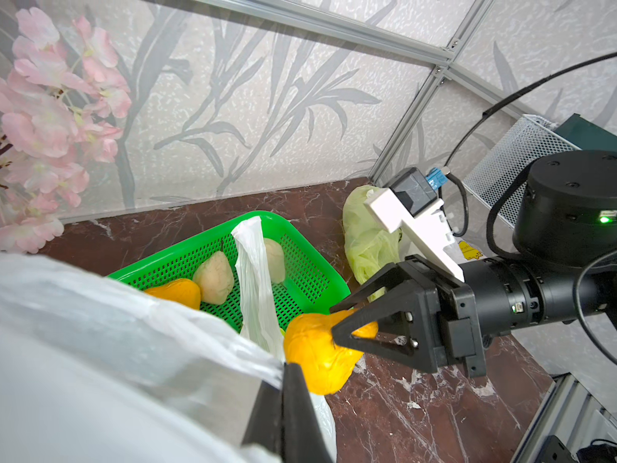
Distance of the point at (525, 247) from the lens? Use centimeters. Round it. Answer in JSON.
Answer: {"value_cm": 21}
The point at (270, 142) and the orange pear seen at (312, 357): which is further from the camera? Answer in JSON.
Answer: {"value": "point at (270, 142)"}
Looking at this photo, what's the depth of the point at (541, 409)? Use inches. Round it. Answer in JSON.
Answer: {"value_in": 24}
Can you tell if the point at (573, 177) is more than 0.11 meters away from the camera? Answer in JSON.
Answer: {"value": true}
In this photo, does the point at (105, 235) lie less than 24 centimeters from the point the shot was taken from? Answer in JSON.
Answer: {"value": false}
